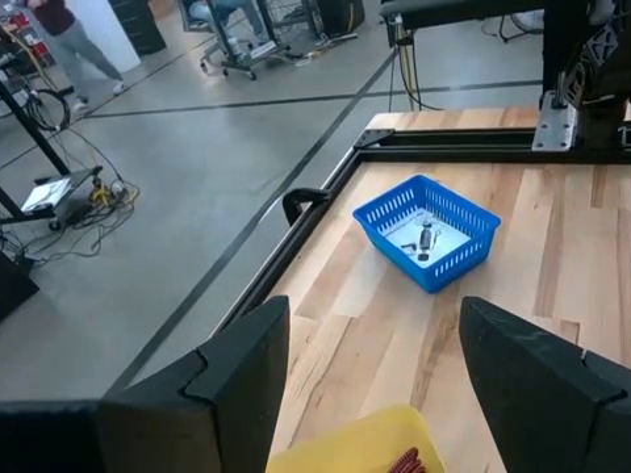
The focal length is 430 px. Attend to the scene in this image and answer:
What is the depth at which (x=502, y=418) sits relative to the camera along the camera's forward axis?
0.08 m

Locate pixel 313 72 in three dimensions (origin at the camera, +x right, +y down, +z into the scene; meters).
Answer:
(-0.014, -1.518, 3.965)

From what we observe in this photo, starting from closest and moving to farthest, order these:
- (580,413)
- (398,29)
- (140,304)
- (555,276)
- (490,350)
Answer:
(580,413) → (490,350) → (555,276) → (398,29) → (140,304)

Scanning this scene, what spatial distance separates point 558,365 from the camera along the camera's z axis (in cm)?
6.7

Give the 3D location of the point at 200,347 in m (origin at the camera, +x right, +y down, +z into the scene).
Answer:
(-0.020, 0.019, 0.076)

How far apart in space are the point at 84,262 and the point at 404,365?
8.346 feet

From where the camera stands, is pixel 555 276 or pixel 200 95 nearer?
pixel 555 276

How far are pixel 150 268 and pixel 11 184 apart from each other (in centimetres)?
228.1

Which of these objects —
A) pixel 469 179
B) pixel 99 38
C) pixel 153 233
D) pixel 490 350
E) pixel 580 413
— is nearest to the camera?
pixel 580 413

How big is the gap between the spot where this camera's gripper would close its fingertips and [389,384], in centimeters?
33.7

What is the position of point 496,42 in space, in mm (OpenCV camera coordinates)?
(1475, -1582, 3393)

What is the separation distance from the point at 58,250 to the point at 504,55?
3.40m

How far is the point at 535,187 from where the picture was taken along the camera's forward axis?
1.864ft

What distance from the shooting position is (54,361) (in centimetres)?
192.8

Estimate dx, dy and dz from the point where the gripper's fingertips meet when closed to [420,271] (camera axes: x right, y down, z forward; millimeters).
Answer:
(100, 18, 356)

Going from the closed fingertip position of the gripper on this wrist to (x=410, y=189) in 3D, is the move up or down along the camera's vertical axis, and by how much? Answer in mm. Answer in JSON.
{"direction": "up", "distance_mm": 84}

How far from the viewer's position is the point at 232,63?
14.918 feet

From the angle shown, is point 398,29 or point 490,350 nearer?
point 490,350

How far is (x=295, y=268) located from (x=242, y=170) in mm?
2379

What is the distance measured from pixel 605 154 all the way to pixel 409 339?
0.38 metres

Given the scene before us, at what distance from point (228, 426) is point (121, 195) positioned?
3.34 metres

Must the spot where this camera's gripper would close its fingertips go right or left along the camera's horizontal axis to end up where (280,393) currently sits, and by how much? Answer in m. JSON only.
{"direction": "left", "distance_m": 0.024}

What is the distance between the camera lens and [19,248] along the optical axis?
2.77m

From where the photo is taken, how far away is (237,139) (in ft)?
10.73

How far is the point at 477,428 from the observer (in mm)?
357

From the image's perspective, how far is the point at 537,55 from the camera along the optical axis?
2995 mm

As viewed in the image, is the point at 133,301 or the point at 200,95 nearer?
the point at 133,301
